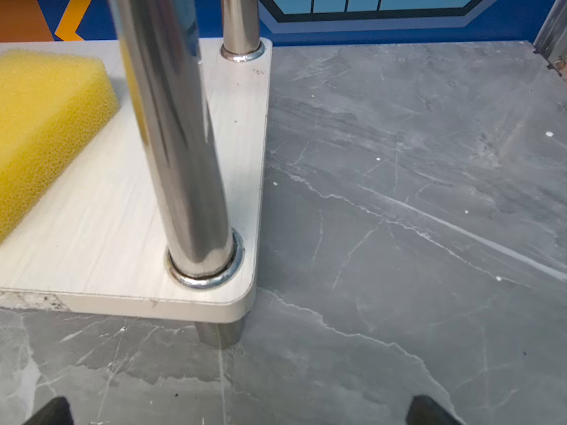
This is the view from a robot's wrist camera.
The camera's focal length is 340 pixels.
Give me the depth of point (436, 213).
23.7 cm.
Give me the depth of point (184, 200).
9.4 cm.
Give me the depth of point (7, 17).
37.8 cm.
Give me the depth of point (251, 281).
12.4 cm.
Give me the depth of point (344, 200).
24.0 cm.
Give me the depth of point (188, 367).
16.6 cm.
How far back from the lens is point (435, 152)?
27.4 cm.
